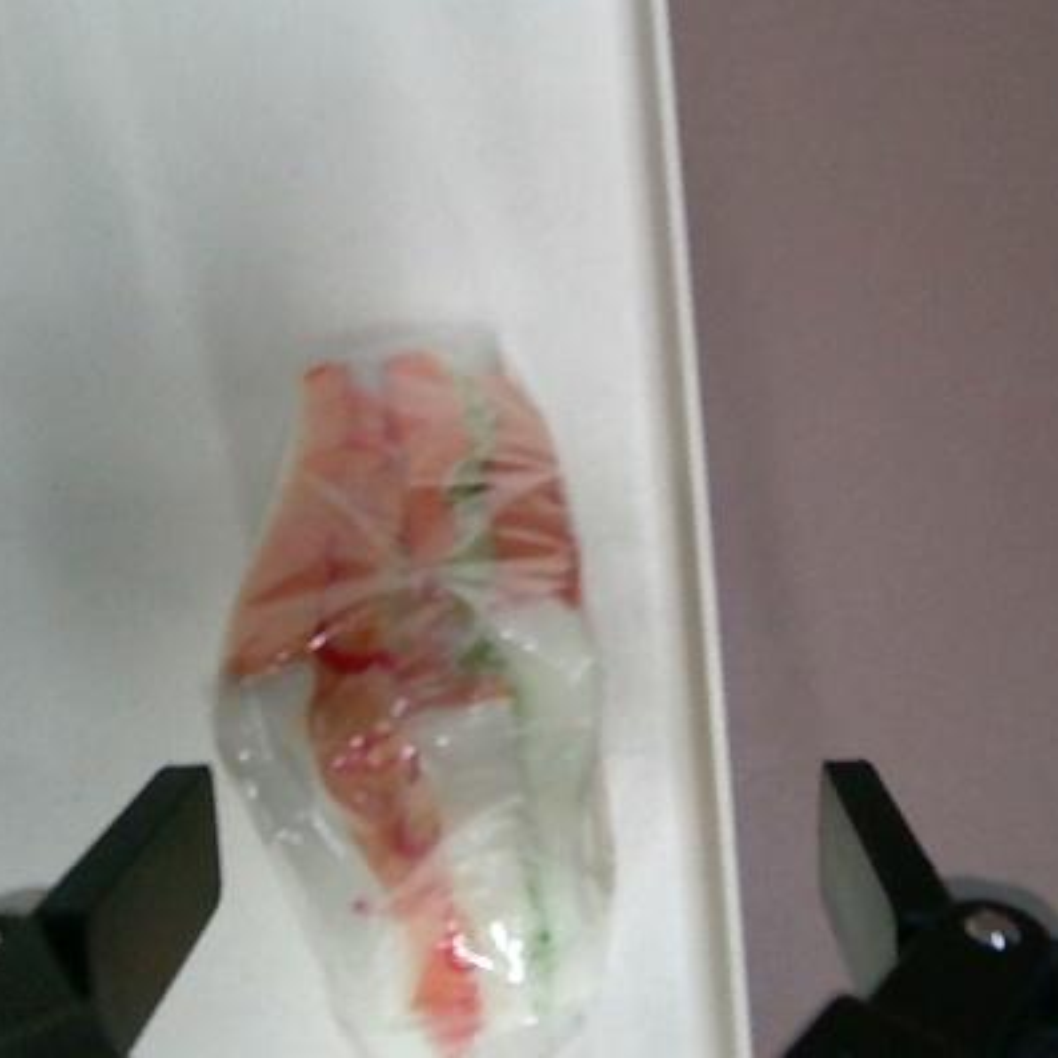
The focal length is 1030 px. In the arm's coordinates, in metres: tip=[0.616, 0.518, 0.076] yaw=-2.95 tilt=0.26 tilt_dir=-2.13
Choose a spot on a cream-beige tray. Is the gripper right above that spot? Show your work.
Cream-beige tray: pixel (49, 99)
Going straight down, the gripper lands at: (511, 732)
Offset right in the picture: about -0.093 m
Offset up in the picture: about 0.129 m
Picture right, in the arm's axes = (cos(yaw), sin(yaw)) = (cos(-2.95), sin(-2.95)) = (-0.982, -0.190)
Picture up, in the arm's axes = (-sin(yaw), cos(yaw)) = (0.190, -0.982)
Move = offset right * picture right + offset up * picture up = -0.093 * (-0.982, -0.190) + 0.129 * (0.190, -0.982) = (0.116, -0.109) m
New position = tip + move = (0.616, 0.518) + (0.116, -0.109) = (0.732, 0.409) m
Distance to move = sqrt(0.116^2 + (-0.109)^2) = 0.159 m
Lined up (within 0.02 m)? 0.159 >= 0.02, so no
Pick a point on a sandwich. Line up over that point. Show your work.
Sandwich: pixel (417, 686)
Going straight down, the gripper lands at: (511, 732)
Offset right in the picture: about -0.015 m
Offset up in the picture: about 0.010 m
Picture right, in the arm's axes = (cos(yaw), sin(yaw)) = (cos(-2.95), sin(-2.95)) = (-0.982, -0.190)
Picture up, in the arm's axes = (-sin(yaw), cos(yaw)) = (0.190, -0.982)
Move = offset right * picture right + offset up * picture up = -0.015 * (-0.982, -0.190) + 0.010 * (0.190, -0.982) = (0.017, -0.007) m
New position = tip + move = (0.616, 0.518) + (0.017, -0.007) = (0.633, 0.511) m
Distance to move = sqrt(0.017^2 + (-0.007)^2) = 0.018 m
Already lined up (within 0.02 m)? 0.018 < 0.02, so yes
